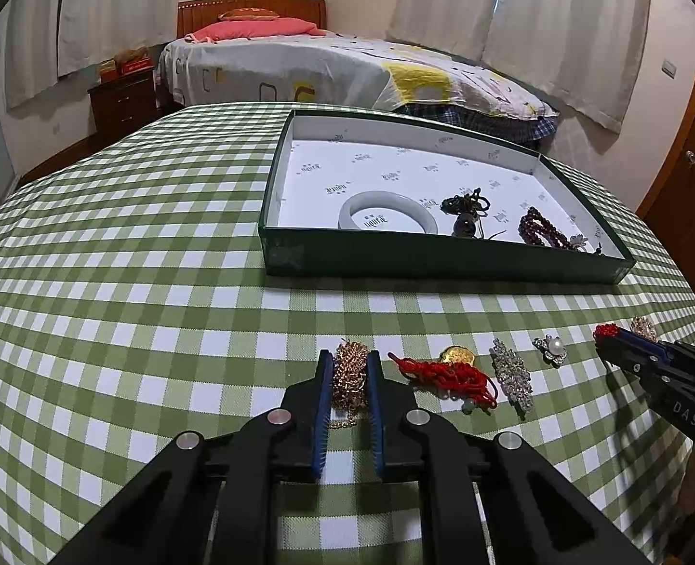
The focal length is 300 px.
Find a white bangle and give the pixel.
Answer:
[387,211]

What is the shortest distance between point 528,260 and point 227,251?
195mm

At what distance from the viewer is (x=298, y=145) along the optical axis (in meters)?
0.286

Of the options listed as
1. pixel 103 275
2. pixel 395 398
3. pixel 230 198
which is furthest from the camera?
pixel 230 198

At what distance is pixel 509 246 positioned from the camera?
0.159 meters

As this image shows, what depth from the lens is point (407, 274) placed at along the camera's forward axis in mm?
175

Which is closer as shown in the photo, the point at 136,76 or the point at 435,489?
the point at 435,489

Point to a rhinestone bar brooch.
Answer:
(512, 376)

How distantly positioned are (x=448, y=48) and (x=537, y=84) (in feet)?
2.057

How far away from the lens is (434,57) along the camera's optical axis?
3.888ft

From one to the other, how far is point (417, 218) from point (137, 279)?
7.85 inches

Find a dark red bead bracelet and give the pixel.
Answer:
[543, 229]

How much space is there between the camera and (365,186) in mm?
243

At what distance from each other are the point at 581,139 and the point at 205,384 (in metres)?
1.949

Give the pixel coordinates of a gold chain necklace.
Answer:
(350, 379)

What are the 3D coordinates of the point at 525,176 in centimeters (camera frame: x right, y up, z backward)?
(23.8, 14.4, -33.0)

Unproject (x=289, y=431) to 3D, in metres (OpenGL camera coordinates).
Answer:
(-0.015, -0.038, -0.069)

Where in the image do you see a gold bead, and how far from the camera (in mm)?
(458, 355), 140 mm

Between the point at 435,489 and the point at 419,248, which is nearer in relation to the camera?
the point at 435,489

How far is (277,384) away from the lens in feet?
0.412

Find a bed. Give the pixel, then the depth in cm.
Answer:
(350, 68), 49.6 cm

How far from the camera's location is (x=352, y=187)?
239 mm

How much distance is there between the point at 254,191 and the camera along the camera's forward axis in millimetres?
223
